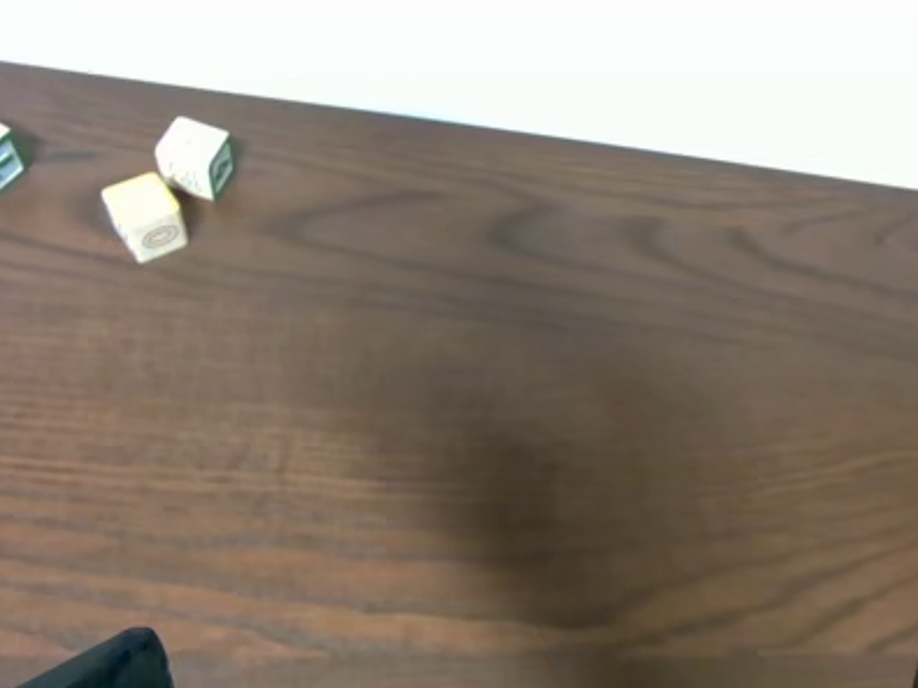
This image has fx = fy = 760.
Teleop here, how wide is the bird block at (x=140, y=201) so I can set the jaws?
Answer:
I'd estimate 3.4 cm.
